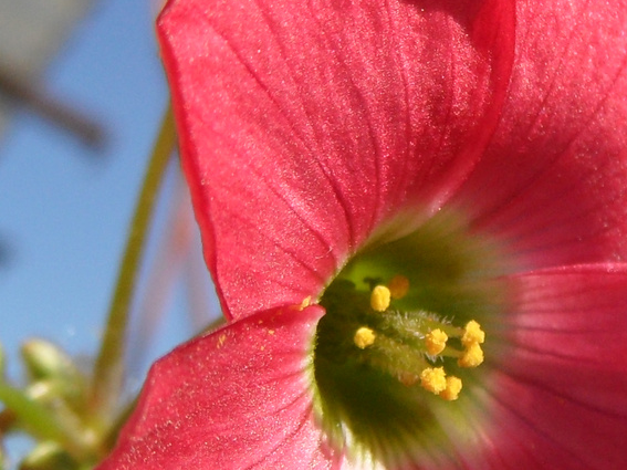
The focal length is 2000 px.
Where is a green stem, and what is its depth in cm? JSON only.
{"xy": [128, 271], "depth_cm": 7.6}
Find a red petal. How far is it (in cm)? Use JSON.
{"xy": [330, 41], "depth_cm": 6.5}
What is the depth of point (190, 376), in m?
0.063
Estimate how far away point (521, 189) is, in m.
0.074
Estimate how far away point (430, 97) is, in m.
0.068
